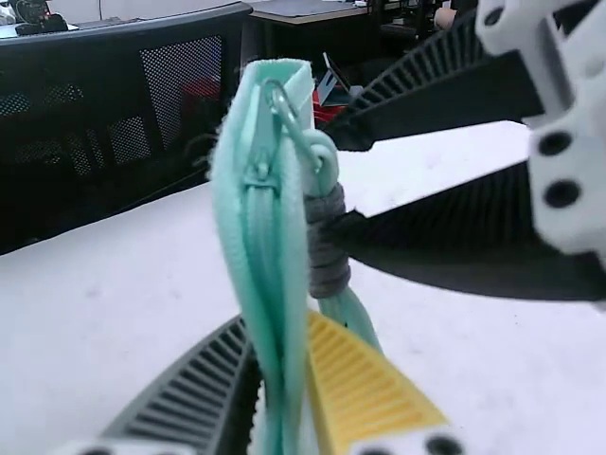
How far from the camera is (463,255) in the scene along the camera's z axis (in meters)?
0.09

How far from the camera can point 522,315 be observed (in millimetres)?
345

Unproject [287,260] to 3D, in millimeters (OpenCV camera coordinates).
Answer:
(-4, 7, 98)

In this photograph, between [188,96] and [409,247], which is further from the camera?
[188,96]

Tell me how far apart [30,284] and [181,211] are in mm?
170

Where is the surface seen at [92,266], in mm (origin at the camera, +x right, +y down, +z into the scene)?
(-217, 39, 440)

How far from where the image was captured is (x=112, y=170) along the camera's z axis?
2.090 feet

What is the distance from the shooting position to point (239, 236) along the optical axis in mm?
97

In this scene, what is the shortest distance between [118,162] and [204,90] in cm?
16.5

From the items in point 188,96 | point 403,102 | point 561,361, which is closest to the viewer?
point 403,102

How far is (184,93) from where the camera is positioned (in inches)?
24.51

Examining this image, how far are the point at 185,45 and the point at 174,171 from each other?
0.21 metres

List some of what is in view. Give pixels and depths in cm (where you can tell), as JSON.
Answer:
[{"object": "pouch", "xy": [260, 284], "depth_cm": 10.1}, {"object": "grey wrapped cord", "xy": [326, 245]}, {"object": "white table", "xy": [114, 294], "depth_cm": 40.3}, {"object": "metal pull ring", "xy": [284, 104]}]

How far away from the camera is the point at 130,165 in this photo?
2.125ft

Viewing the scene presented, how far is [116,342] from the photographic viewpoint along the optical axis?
35.3cm

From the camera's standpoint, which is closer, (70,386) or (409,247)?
(409,247)

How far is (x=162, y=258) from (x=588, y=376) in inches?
14.96

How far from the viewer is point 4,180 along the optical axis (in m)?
0.56
